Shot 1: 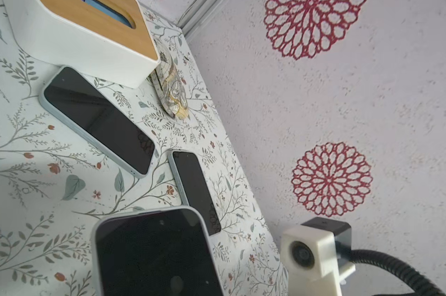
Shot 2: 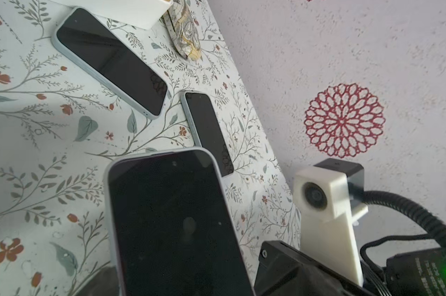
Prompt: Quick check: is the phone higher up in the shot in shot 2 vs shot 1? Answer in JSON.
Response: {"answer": "yes"}

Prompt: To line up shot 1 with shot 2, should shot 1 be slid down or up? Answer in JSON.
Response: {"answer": "up"}

